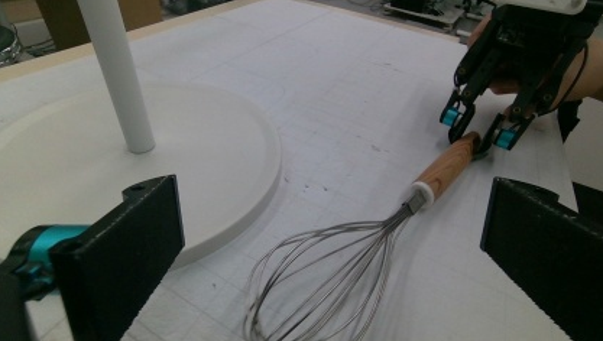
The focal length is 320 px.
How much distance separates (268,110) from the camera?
31.2 centimetres

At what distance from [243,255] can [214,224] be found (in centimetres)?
2.5

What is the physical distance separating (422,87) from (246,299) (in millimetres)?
342

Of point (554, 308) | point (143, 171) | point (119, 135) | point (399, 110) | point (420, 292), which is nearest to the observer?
point (554, 308)

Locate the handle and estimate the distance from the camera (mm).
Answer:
(446, 165), 240 mm

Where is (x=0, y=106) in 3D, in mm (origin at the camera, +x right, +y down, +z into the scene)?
(-254, -54, 264)

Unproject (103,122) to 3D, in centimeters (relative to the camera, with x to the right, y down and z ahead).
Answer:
(-15.7, -3.8, 24.7)

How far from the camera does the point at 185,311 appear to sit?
0.16 meters

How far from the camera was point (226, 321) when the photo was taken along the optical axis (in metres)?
0.15

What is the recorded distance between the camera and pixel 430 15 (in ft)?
9.71

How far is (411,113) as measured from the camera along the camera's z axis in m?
0.34

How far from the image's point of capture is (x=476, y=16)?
3375mm

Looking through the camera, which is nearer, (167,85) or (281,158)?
(281,158)

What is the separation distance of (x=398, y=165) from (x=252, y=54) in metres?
0.25

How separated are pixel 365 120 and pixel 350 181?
0.319ft

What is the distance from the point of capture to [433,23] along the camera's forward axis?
296.0 cm

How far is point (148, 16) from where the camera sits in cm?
177.8

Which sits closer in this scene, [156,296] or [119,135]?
[156,296]
